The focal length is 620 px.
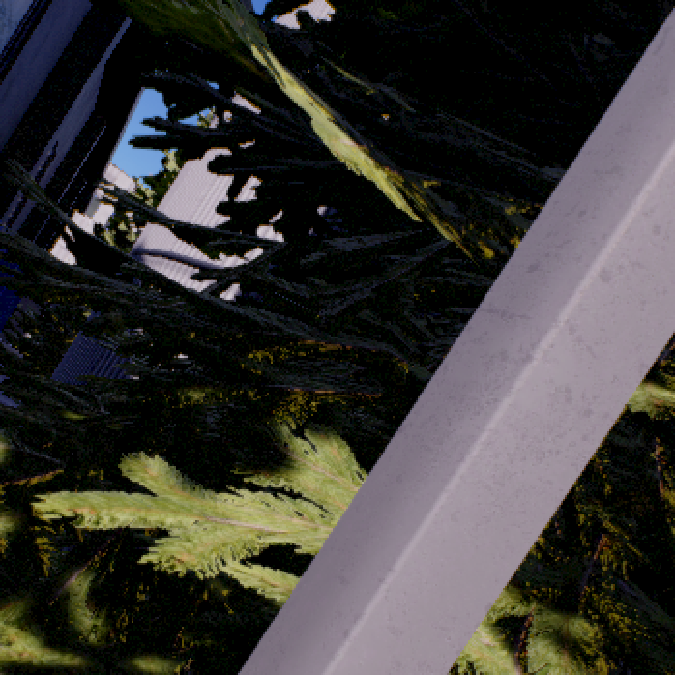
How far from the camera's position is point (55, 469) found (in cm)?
276

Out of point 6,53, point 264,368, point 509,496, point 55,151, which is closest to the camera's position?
point 509,496

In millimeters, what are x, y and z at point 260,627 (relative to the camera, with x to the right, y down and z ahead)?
(-307, 1173, 2317)

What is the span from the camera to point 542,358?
0.85 metres

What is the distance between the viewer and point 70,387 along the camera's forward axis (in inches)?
156

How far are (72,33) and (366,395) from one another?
9.92 meters

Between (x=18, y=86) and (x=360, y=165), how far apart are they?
340 inches

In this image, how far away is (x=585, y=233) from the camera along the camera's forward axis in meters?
0.93

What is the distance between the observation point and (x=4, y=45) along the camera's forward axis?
7500 millimetres

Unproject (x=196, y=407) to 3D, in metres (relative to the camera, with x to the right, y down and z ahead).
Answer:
(-0.76, 0.38, 3.22)

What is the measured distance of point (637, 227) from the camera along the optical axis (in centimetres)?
89

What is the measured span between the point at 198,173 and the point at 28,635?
9015 millimetres

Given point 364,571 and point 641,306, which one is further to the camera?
point 641,306

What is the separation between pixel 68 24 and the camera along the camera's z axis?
952 centimetres

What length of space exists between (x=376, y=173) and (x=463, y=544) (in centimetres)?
135

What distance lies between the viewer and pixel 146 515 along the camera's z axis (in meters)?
1.58

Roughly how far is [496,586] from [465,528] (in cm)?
11

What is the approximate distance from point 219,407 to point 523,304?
300cm

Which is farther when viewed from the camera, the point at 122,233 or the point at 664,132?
the point at 122,233

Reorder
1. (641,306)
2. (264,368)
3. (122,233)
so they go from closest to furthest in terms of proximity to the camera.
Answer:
(641,306) → (264,368) → (122,233)

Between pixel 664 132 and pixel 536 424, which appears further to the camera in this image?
pixel 664 132

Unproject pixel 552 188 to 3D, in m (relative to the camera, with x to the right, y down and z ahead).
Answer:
(0.77, -0.51, 2.59)

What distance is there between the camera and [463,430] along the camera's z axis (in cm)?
85
